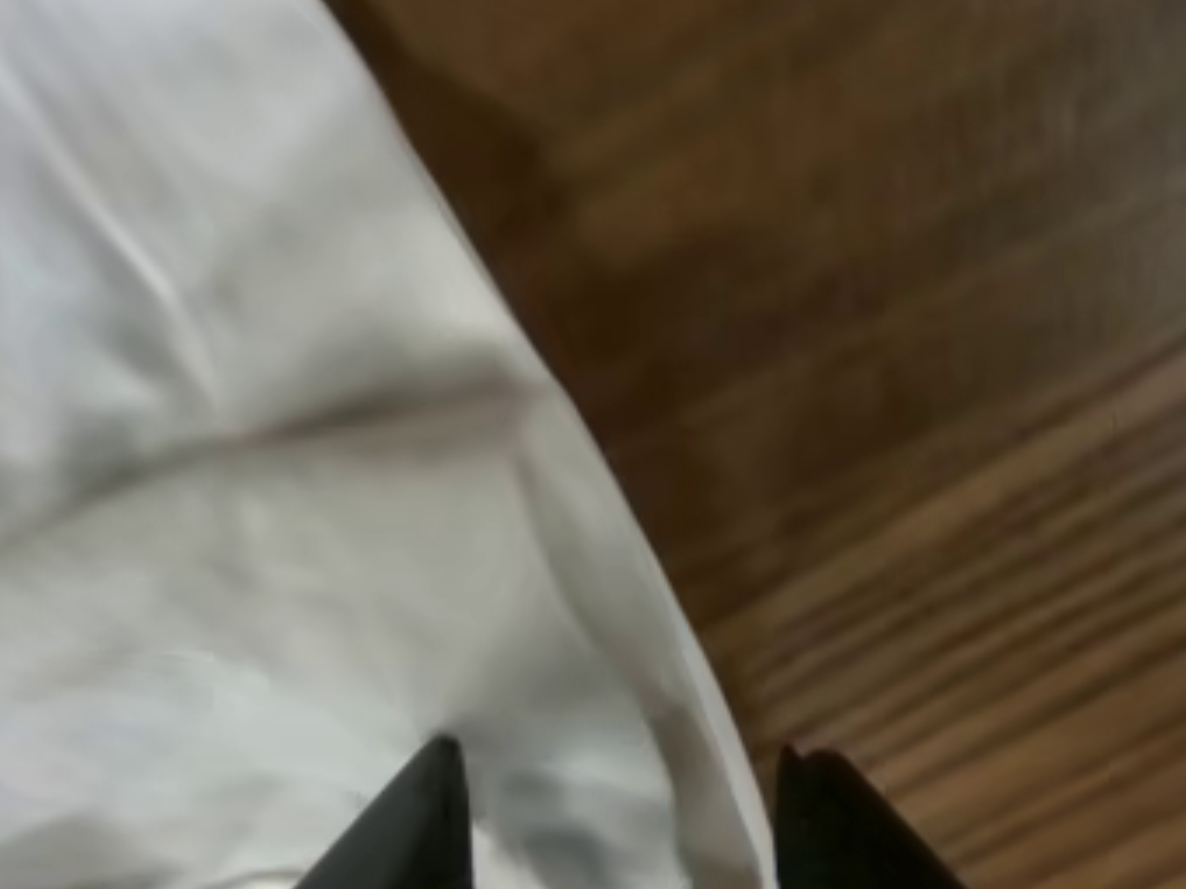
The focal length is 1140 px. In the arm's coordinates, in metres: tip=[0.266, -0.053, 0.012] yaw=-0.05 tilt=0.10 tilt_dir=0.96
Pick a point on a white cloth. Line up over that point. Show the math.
White cloth: pixel (82, 505)
Spot straight below the gripper: (639, 657)
Error right in the image ≈ -0.053 m
Error up in the image ≈ 0.017 m
Image right, in the arm's axes = (cos(yaw), sin(yaw)) = (cos(-0.05), sin(-0.05)) = (0.999, -0.050)
Image up, in the arm's axes = (-sin(yaw), cos(yaw)) = (0.050, 0.999)
Move = error right × image right + error up × image up = -0.053 × (0.999, -0.050) + 0.017 × (0.050, 0.999) = (-0.052, 0.020) m
Target = tip + move = (0.266, -0.053) + (-0.052, 0.020) = (0.214, -0.033) m
Length of the move = √((-0.052)² + 0.020²) = 0.056 m
Lined up before the move (within 0.02 m)? 0.056 ≥ 0.02, so no
